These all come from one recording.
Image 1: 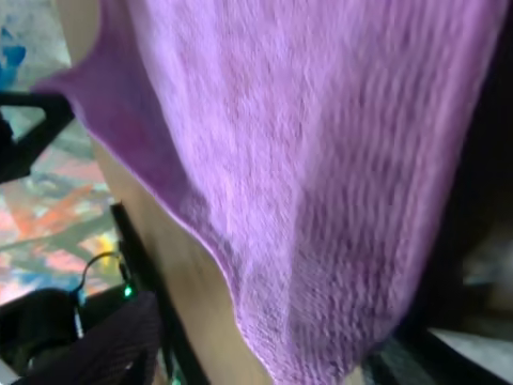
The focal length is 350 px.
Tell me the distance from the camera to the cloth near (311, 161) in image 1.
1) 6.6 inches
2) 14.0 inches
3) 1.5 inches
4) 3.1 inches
4

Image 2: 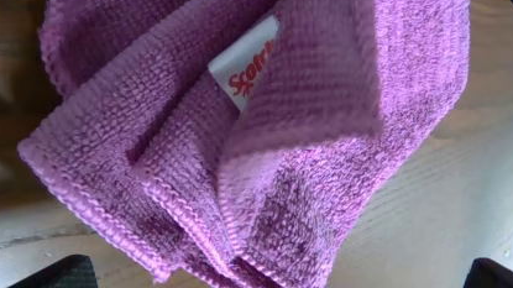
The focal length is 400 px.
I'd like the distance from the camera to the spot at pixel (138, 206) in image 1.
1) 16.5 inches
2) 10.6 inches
1

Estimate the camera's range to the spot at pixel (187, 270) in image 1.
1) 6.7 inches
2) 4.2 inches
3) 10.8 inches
3

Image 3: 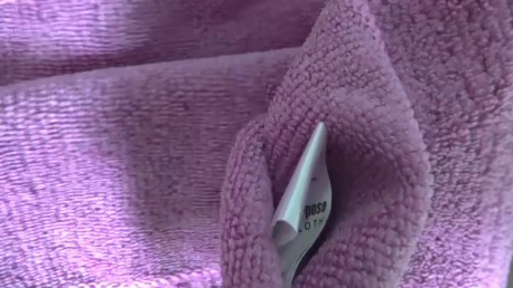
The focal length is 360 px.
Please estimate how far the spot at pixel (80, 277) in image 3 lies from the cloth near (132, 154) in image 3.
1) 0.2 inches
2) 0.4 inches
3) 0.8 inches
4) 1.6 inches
4

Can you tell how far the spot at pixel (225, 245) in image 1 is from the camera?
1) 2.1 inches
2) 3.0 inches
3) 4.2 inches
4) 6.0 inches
4

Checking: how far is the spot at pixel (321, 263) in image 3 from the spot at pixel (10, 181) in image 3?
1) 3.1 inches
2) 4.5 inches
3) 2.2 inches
1

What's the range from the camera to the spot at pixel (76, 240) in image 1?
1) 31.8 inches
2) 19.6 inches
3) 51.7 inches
3

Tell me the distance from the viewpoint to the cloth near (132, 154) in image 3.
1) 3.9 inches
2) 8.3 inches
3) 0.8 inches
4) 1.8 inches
1

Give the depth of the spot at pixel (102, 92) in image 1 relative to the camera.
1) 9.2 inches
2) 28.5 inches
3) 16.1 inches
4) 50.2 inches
1

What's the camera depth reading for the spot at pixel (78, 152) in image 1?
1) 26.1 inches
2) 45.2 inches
2

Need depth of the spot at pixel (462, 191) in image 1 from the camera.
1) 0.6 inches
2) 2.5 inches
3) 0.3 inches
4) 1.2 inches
2

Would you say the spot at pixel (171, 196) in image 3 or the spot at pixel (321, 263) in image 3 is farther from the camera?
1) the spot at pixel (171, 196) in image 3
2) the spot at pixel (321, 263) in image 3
1

